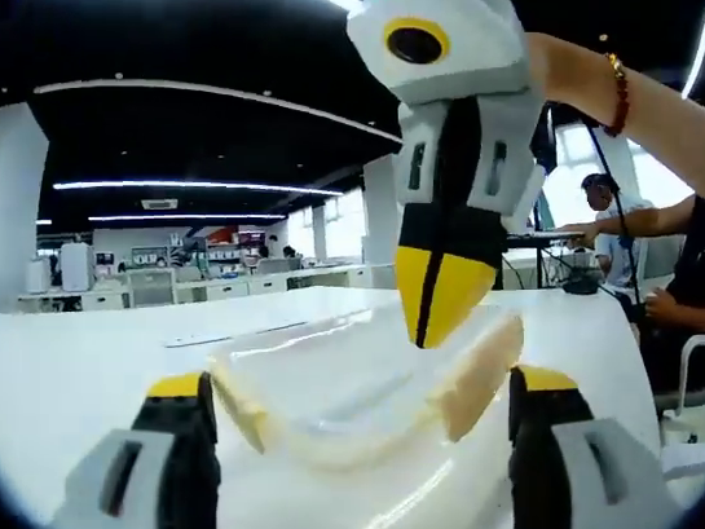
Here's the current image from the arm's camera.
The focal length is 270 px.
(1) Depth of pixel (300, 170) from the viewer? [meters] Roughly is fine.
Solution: 4.9 m.
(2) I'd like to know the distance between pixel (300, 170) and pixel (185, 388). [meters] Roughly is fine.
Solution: 5.2 m.
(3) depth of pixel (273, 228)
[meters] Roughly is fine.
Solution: 6.0 m.
